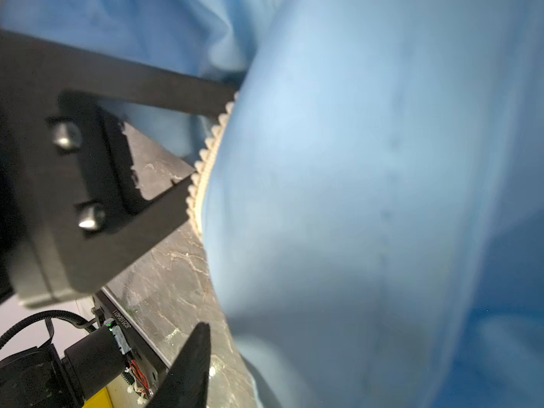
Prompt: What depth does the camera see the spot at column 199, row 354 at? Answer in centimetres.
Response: The depth is 8cm.

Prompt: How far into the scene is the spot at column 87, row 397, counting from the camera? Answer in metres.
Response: Maybe 0.29m.

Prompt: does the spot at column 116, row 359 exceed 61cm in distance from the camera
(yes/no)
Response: No.

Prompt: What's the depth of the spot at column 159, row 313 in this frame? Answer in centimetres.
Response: 24cm.

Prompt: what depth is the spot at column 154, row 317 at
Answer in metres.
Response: Depth: 0.25m.

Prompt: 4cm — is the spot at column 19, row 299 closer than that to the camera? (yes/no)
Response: No.

